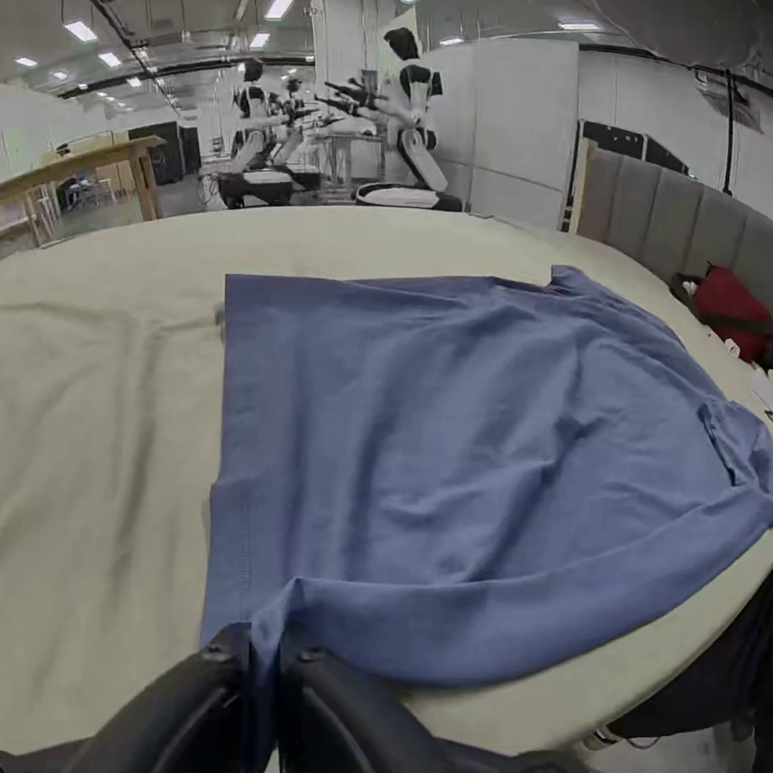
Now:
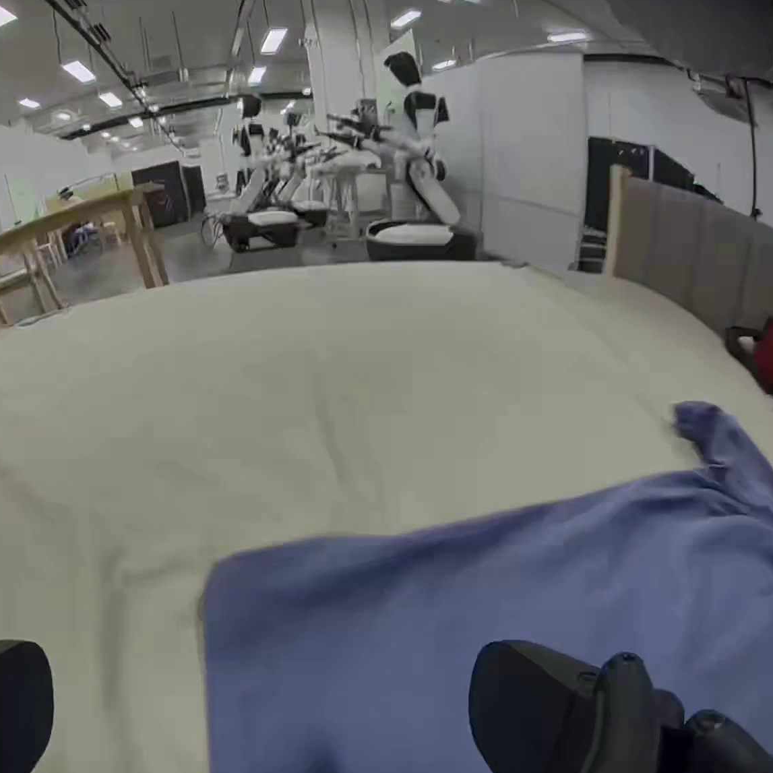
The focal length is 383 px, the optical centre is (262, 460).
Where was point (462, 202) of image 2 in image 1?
[451, 172]
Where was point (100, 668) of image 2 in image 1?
[137, 369]
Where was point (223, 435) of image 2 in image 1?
[222, 280]
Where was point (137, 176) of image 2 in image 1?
[133, 134]
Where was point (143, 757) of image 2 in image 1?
[163, 399]
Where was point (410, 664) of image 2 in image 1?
[337, 349]
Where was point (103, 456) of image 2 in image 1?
[134, 295]
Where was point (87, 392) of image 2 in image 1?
[115, 271]
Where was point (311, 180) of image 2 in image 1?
[307, 144]
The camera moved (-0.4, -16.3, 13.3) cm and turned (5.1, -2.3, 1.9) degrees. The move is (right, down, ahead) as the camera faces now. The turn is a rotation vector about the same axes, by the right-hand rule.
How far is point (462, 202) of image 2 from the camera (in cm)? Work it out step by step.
Same point in image 1: (451, 172)
Lens distortion: too large to triangulate
Estimated depth ≈ 255.2 cm
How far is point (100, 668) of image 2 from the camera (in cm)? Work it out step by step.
Same point in image 1: (137, 369)
Lens distortion: too large to triangulate
Estimated depth ≈ 18.2 cm
